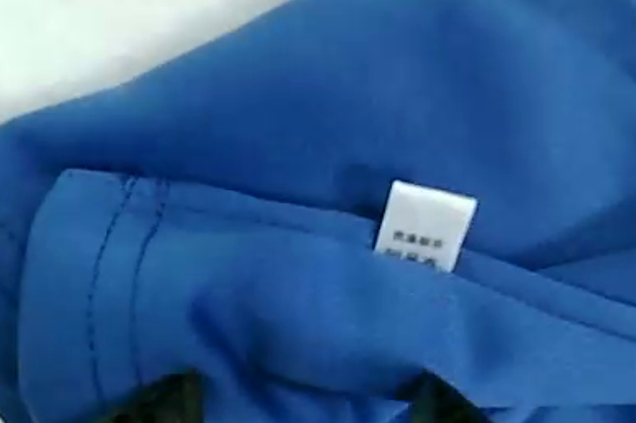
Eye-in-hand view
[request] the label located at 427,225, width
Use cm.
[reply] 1.5 cm
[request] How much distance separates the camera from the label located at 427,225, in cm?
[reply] 13.2 cm
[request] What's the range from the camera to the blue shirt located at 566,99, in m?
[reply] 0.128 m
